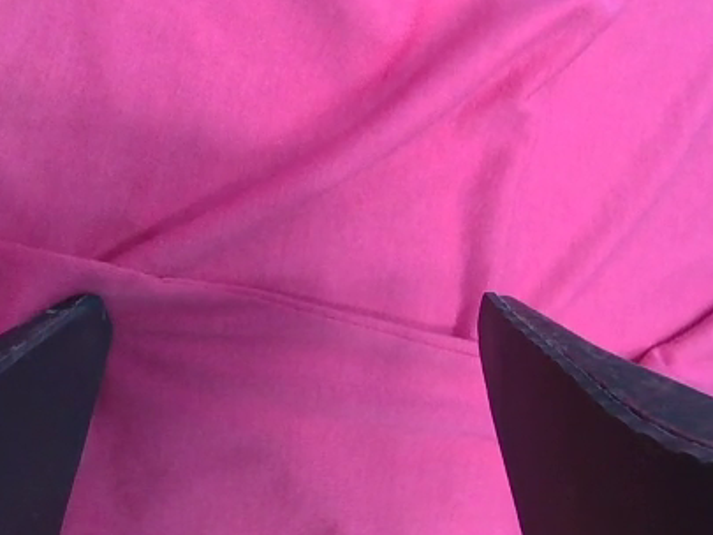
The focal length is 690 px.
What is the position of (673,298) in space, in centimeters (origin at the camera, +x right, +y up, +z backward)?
(12.1, -1.2, -27.0)

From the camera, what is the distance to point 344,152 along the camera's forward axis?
0.18 m

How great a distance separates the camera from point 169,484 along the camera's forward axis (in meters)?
0.16

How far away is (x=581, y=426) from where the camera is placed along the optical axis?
97 mm

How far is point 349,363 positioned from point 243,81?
7.9 cm

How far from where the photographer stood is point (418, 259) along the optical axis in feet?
0.65

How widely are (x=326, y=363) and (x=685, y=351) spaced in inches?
6.41

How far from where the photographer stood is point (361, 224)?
7.33 inches

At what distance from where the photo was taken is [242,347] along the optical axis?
168 mm

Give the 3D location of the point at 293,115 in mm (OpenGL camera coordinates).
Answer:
(-16, 38, -170)

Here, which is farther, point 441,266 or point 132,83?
point 441,266

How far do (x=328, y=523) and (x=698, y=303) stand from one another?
0.18 metres

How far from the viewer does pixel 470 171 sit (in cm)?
20.6

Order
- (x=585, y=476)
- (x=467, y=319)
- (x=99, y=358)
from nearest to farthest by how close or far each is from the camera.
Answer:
(x=585, y=476), (x=99, y=358), (x=467, y=319)

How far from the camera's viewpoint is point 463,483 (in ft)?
0.72

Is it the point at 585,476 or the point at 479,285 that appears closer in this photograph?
the point at 585,476

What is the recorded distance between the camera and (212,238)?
0.16m

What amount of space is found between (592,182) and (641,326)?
63mm

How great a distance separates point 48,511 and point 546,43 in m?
0.19

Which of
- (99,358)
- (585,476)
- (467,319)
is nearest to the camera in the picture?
(585,476)

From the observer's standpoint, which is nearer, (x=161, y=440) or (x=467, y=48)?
(x=161, y=440)

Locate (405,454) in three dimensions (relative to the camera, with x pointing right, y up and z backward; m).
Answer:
(0.014, -0.054, -0.204)

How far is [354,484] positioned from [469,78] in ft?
0.39
